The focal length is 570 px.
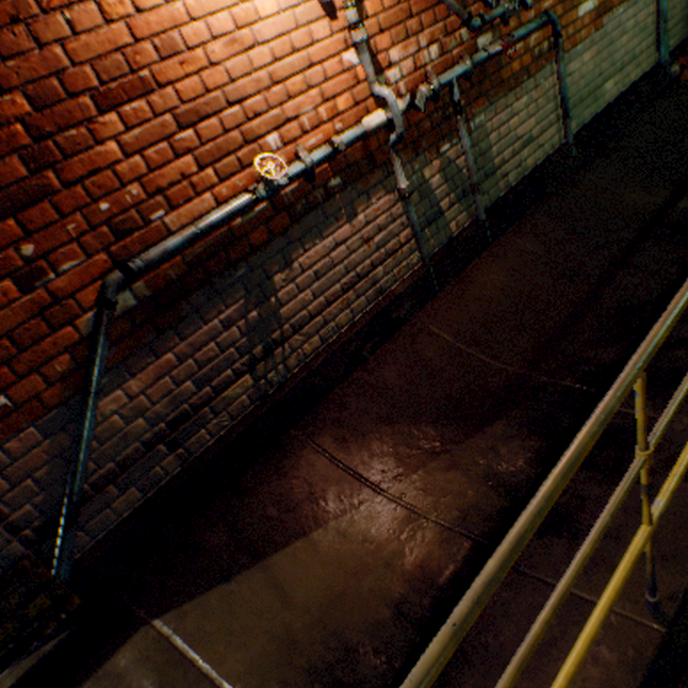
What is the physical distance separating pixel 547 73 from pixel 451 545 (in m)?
4.23

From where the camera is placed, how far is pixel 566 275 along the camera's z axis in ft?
14.4

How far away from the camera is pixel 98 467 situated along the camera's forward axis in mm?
2841

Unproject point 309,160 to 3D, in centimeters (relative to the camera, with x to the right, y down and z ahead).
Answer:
(-17, -98, 339)

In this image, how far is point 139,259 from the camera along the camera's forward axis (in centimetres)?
282

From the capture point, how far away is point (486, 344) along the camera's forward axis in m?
3.91

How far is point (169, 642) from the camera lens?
2633 mm

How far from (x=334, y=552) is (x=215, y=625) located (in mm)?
676

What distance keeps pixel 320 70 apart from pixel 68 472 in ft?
8.36

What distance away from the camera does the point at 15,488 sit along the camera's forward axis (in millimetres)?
2609

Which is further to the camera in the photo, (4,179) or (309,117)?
(309,117)

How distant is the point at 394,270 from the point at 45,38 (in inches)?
88.7

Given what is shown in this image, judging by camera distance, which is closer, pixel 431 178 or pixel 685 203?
pixel 431 178

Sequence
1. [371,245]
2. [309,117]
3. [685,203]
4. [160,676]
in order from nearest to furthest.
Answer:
[160,676] → [309,117] → [371,245] → [685,203]

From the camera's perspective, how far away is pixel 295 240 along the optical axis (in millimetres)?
3504

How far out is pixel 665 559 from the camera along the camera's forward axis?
233cm

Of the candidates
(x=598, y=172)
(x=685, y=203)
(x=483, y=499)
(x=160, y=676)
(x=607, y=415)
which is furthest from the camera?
(x=598, y=172)

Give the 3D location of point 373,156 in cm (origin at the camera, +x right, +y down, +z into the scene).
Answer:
(21, -115, 385)

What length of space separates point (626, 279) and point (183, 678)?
3883 millimetres

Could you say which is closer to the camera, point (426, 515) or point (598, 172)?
point (426, 515)

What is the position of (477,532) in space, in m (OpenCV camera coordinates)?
(0.69, 0.97, 2.72)

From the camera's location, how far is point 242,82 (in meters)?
3.19

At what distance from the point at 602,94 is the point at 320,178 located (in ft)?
12.4
